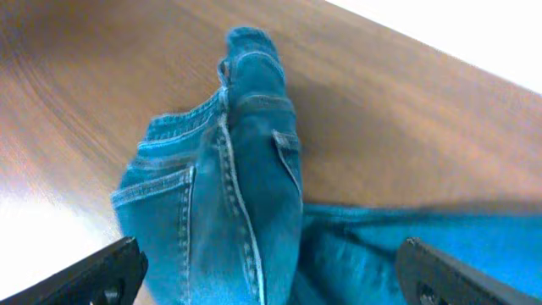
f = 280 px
**Question:** What is the distance between the camera and the surface at x=92, y=24?
**Answer:** 19.2 in

**Question:** distance camera the surface at x=237, y=74
**Answer:** 10.0 in

**Question:** Distance of the surface at x=419, y=218 from the lens?
**Answer:** 10.8 in

**Question:** Which lies at the greater depth: the surface at x=91, y=71 or the surface at x=516, y=172?
**Answer:** the surface at x=91, y=71

